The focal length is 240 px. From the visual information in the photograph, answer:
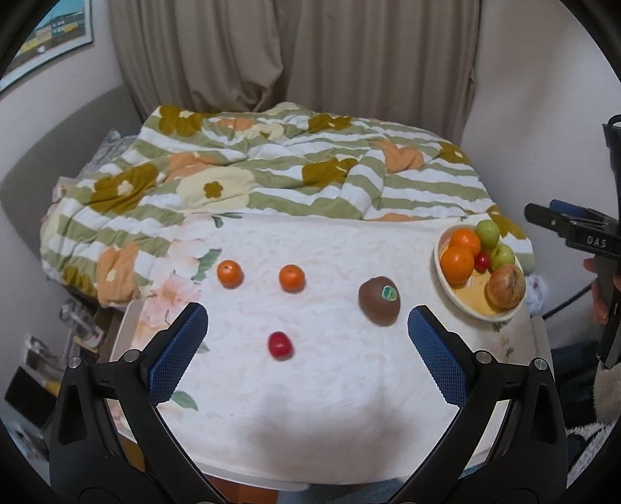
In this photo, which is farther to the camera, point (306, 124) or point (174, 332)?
point (306, 124)

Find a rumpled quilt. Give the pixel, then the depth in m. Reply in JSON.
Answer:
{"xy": [272, 167], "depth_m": 0.833}

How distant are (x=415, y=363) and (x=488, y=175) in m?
1.150

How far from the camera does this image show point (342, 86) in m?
1.191

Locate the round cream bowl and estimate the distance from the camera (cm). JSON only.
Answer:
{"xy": [462, 302], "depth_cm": 27.8}

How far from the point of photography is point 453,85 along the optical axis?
40.49 inches

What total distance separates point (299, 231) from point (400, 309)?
21.0 centimetres

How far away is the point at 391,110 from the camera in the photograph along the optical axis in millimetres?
1268

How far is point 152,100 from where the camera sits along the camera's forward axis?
112.4 cm

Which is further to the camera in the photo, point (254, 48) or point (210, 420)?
point (254, 48)

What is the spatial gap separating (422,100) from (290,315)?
4.896ft

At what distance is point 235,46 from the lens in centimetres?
90.0

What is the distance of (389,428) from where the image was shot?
205 millimetres

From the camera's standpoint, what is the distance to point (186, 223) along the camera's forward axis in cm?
42.1

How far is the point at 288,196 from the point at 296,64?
884mm

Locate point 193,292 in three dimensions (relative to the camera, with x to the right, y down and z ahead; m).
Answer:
(-0.177, 0.085, 0.328)

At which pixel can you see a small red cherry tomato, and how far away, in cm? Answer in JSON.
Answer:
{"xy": [280, 344], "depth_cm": 26.3}

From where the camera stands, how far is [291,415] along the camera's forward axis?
0.223 metres

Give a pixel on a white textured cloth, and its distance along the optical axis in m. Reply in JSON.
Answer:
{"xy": [311, 388], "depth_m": 0.246}

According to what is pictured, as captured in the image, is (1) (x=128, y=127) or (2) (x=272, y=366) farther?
(1) (x=128, y=127)

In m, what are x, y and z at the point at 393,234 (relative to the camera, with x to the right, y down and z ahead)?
(0.149, -0.005, 0.408)
